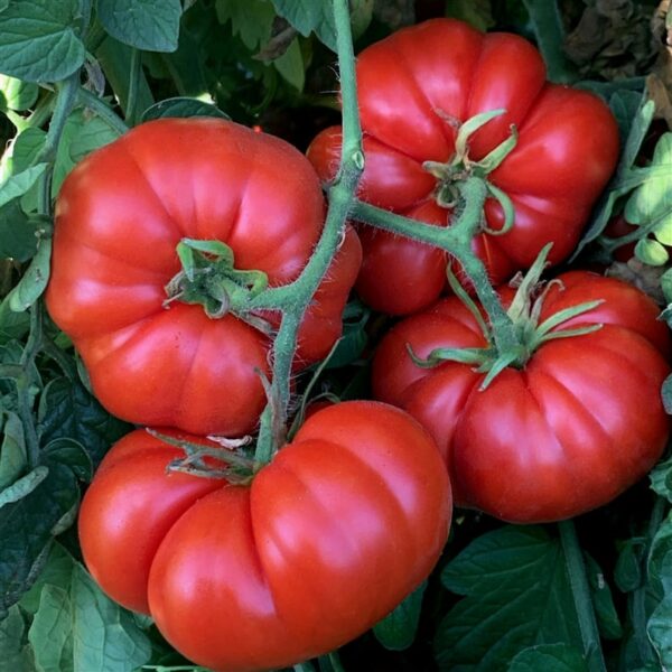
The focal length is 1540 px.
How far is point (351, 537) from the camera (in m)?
0.388
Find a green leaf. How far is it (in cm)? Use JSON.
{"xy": [621, 176], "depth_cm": 49.1}
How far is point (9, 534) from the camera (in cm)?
43.3
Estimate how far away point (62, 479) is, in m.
0.441
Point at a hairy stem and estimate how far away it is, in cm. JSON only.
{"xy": [456, 249], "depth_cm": 43.0}
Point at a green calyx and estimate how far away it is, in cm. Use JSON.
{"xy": [521, 326], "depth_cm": 45.8}
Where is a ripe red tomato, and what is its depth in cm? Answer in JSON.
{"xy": [271, 539], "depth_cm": 38.9}
